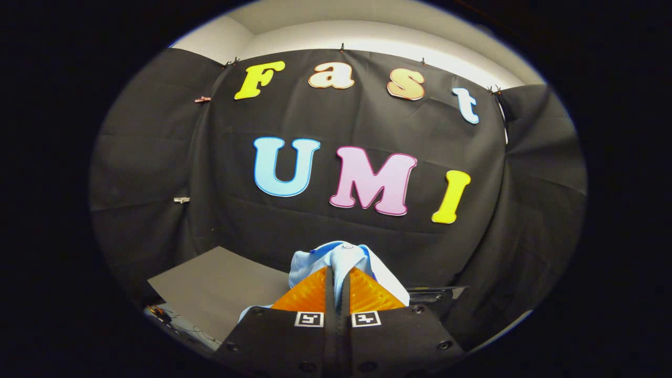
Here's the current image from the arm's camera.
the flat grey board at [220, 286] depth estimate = 0.301 m
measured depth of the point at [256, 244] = 0.795 m
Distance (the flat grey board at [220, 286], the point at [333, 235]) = 0.553 m
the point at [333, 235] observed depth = 0.757 m
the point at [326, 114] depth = 0.660 m
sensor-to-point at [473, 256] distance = 0.693 m
